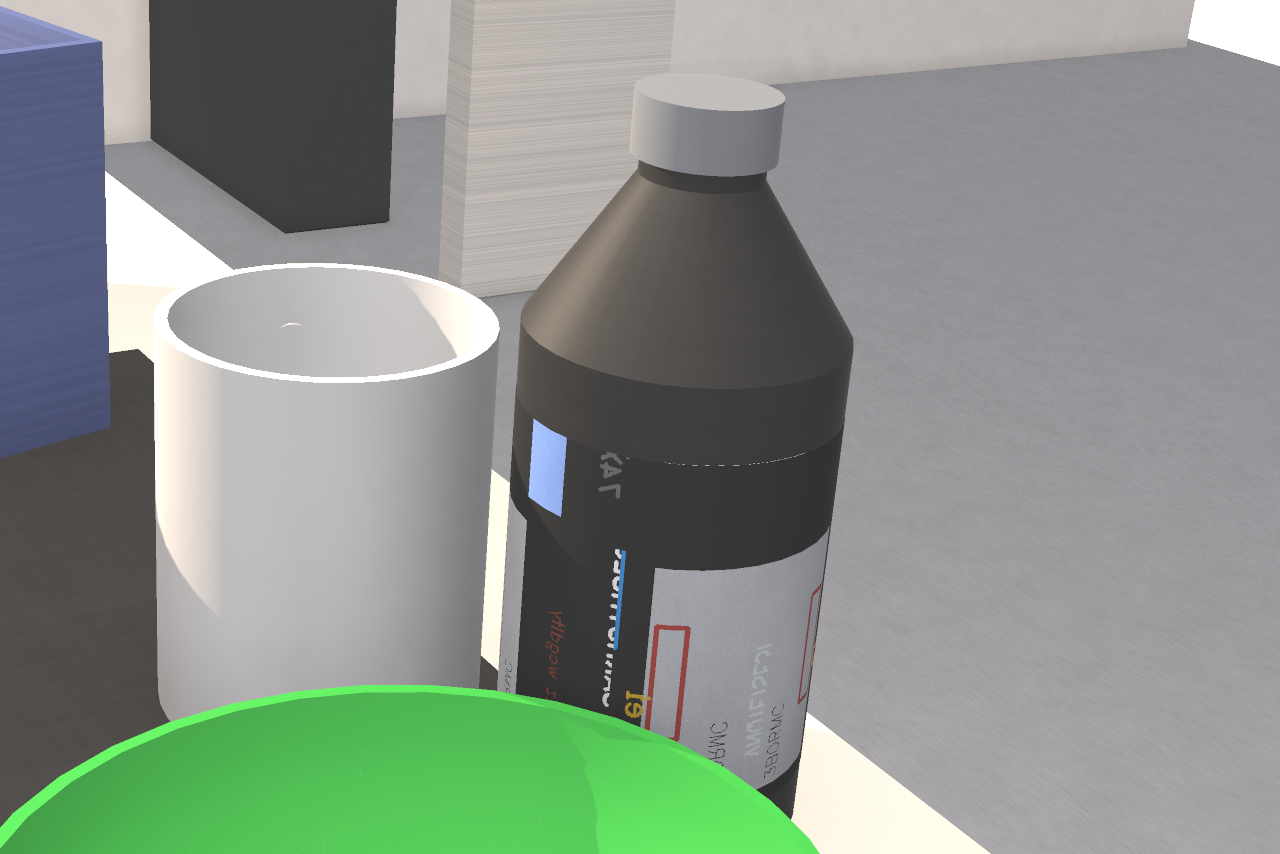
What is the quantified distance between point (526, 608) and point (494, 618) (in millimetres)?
114

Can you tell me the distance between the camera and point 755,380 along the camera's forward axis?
39.4 centimetres

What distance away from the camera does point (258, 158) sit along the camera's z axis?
3.528 metres

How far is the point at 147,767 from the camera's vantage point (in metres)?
0.396

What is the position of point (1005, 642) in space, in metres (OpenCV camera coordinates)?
(0.420, 0.247, 2.341)

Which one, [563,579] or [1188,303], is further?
[1188,303]

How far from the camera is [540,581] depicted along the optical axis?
0.421m

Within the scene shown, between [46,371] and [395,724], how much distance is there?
9.26 inches

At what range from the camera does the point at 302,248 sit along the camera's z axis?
342.8cm

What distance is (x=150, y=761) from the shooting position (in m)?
0.397

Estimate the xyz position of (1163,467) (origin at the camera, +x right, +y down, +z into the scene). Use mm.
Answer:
(733, 57, 2857)

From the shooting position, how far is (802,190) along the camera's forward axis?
3999mm

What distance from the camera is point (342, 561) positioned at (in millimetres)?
443

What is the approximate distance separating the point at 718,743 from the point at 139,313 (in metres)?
0.373

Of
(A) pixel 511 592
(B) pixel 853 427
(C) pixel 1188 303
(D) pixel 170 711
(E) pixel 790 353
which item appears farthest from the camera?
(C) pixel 1188 303

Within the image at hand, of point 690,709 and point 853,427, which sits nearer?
point 690,709

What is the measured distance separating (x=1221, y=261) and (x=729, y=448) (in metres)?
3.567
